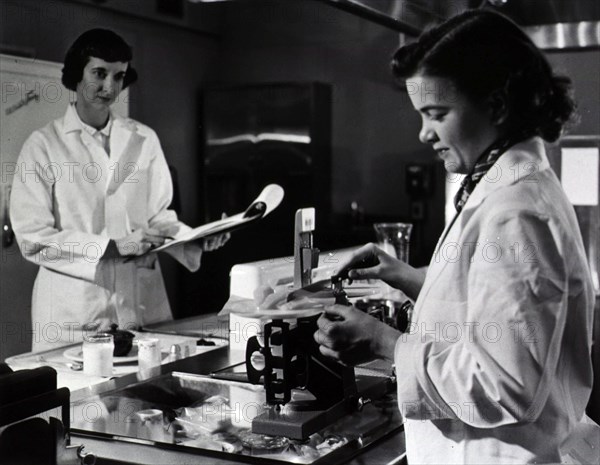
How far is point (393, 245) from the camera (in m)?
3.078
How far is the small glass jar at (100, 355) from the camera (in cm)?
236.3
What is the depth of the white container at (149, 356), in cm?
244.1
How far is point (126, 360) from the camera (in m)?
2.584
